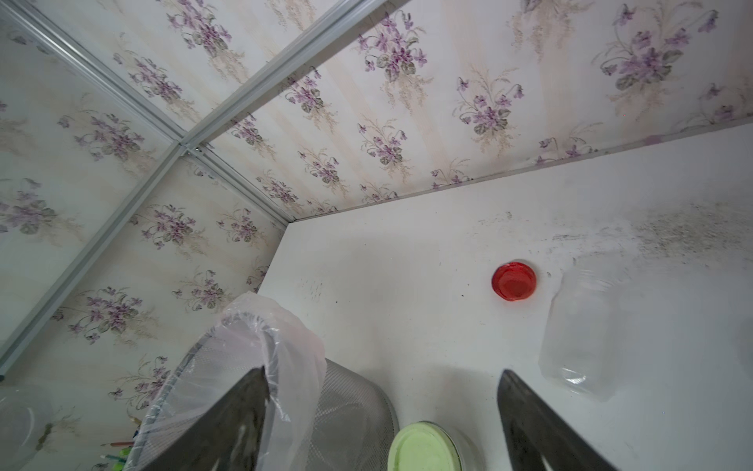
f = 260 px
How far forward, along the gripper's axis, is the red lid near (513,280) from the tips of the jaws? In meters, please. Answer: Around 0.294 meters.
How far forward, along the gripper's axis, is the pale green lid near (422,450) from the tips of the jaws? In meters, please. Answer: Around 0.100 meters.
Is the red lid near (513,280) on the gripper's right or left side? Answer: Right.
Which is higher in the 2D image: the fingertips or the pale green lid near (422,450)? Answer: The fingertips.
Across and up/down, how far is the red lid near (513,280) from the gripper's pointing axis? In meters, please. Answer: Right by 0.217 meters, down by 0.168 meters.
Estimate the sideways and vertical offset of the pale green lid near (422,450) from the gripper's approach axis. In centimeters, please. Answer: Right by 4.6 centimeters, down by 24.5 centimeters.
